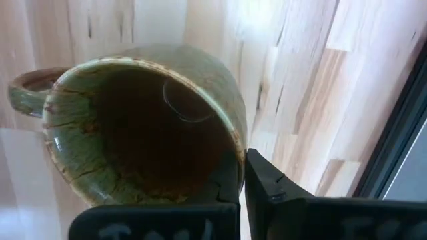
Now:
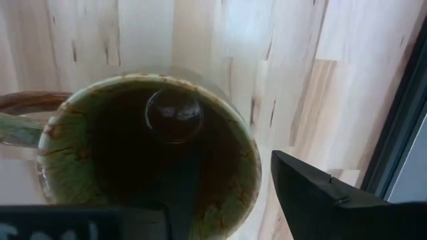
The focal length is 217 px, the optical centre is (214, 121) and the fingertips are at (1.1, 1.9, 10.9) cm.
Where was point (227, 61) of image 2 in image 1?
[237, 44]
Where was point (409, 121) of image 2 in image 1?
[413, 119]
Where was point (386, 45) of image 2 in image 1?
[397, 37]
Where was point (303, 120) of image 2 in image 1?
[309, 109]
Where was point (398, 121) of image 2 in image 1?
[402, 116]
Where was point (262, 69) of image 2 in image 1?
[271, 55]
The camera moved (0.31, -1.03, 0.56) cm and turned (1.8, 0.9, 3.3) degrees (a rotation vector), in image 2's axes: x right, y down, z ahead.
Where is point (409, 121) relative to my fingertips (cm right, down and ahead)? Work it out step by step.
Same point in image 1: (413, 119)
Lens distortion: small
Corrected for the turn = (413, 119) rotated by (-1.8, -0.9, -3.3) degrees = (406, 115)
Parallax in y = 115 - 121 = -6 px, too small to triangulate
Depth ~ 21.9 cm
Right of the camera ~ 20.0 cm
Down from the camera ~ 0.0 cm
Offset = (right, down, depth) - fingertips = (20.0, 0.0, 21.9) - (1.1, 1.9, 10.9) = (18.9, -1.9, 11.0) cm
Between the fingers? no
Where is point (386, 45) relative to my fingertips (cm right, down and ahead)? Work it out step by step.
Same point in image 1: (397, 37)
Lens distortion: small
Corrected for the turn = (397, 37) rotated by (-1.8, -0.9, -3.3) degrees = (384, 36)
Parallax in y = 36 - 45 = -9 px, too small to triangulate
Depth ~ 20.5 cm
Right of the camera ~ 16.5 cm
Down from the camera ~ -7.4 cm
Offset = (right, down, depth) - fingertips = (16.5, -7.4, 20.5) - (1.1, 1.9, 10.9) = (15.4, -9.3, 9.6) cm
Between the fingers? no
